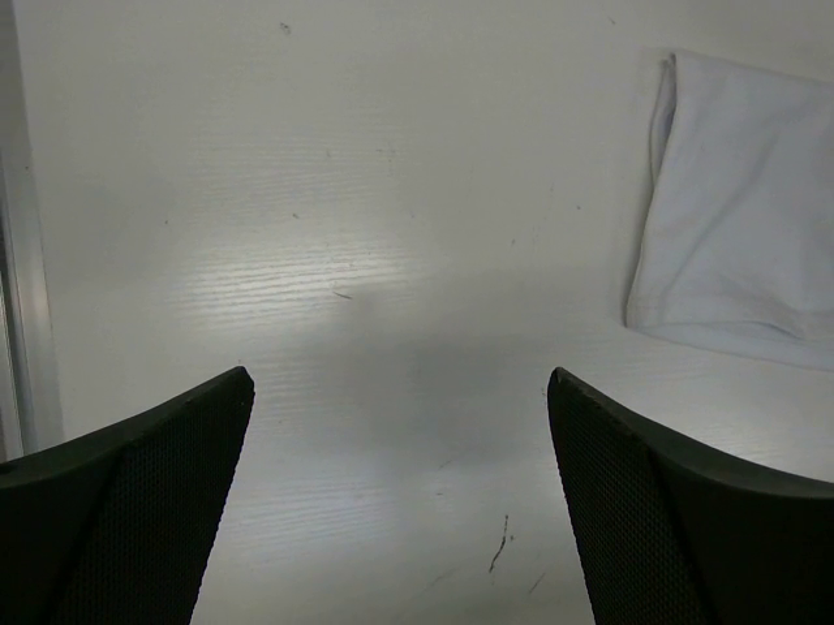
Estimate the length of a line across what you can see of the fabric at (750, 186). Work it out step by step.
True span ≈ 19.3 cm
Edges: (728, 351), (766, 71)
Span in the image = √((766 − 728)² + (351 − 71)²) = 283 px
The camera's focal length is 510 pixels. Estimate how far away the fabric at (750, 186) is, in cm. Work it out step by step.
Distance from the camera = focal length × true span ÷ span in the image = 510 × 19.3 ÷ 283 = 34.8 cm
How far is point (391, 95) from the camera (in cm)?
32.1
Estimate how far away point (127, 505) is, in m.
0.085
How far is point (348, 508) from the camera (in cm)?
32.6
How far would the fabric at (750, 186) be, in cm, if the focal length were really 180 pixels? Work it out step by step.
Distance from the camera = focal length × true span ÷ span in the image = 180 × 19.3 ÷ 283 = 12.3 cm
